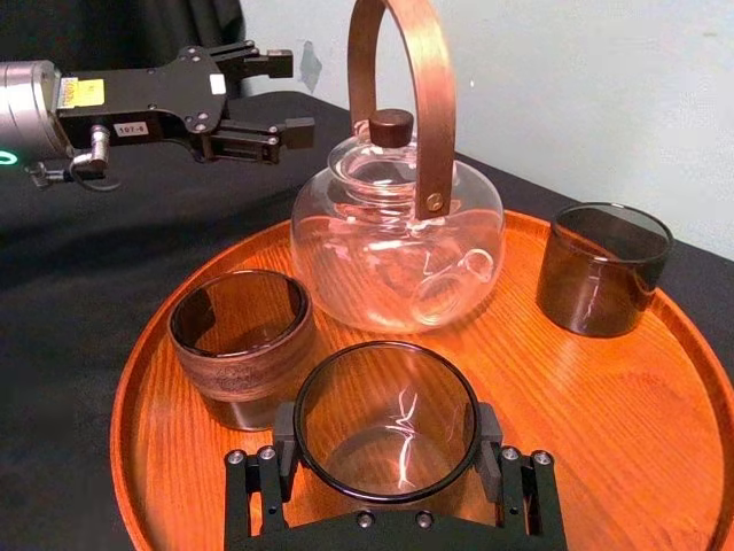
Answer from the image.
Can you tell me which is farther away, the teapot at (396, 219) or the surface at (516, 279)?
The surface at (516, 279).
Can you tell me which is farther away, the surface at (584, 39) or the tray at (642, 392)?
The surface at (584, 39).
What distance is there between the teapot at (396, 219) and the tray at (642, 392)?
16.4 centimeters.
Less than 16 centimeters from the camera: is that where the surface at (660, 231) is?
Nope.
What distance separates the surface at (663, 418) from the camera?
23.0 centimeters.
